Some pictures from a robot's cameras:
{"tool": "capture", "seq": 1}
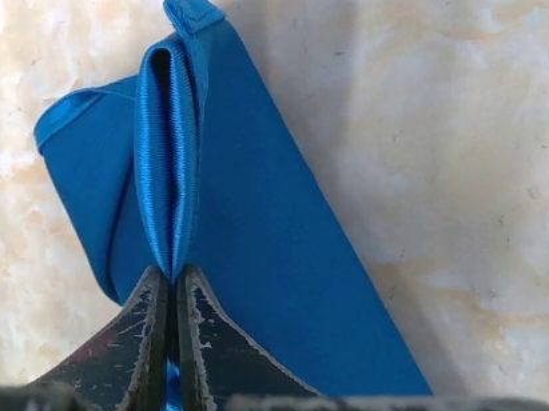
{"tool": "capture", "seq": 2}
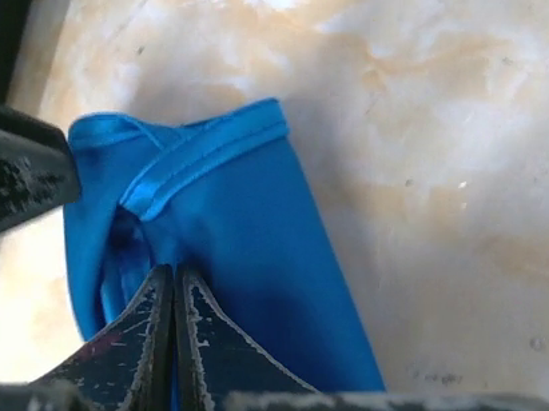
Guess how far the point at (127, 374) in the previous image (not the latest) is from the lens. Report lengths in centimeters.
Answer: 7.8 centimetres
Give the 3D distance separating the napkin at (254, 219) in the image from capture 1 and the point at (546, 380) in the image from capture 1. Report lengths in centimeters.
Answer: 8.6 centimetres
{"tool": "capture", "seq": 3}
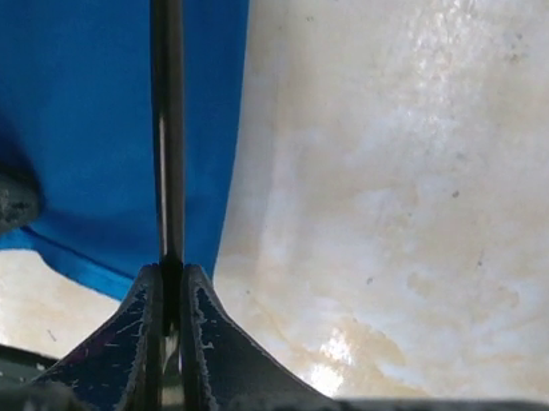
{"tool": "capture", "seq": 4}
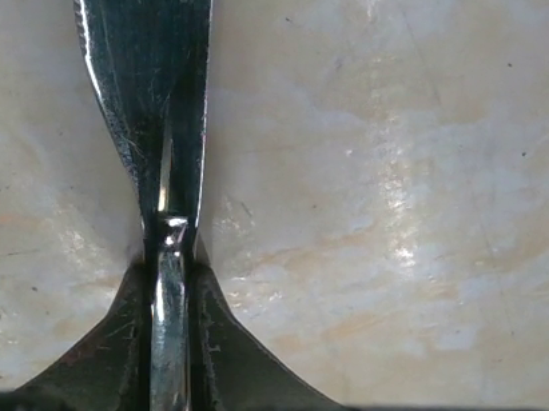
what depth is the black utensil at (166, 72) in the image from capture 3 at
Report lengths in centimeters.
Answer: 13.7 centimetres
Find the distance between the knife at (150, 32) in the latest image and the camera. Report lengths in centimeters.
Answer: 9.3 centimetres
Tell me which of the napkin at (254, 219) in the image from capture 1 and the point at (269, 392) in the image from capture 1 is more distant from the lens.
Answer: the napkin at (254, 219) in the image from capture 1
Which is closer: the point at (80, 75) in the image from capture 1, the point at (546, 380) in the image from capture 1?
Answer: the point at (546, 380) in the image from capture 1
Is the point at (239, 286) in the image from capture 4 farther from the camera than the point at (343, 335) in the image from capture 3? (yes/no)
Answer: no
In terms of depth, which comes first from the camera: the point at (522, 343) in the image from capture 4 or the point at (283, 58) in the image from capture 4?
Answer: the point at (283, 58) in the image from capture 4
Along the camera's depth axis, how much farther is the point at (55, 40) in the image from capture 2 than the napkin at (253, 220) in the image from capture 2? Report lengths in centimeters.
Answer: 6.5 centimetres
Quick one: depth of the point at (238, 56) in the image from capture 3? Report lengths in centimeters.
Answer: 16.2 centimetres
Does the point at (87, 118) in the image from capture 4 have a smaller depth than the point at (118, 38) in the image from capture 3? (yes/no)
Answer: yes
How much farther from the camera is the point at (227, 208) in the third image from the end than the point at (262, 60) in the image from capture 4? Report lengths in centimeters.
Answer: 2.4 centimetres
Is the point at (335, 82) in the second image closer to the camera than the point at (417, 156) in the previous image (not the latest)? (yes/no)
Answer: yes
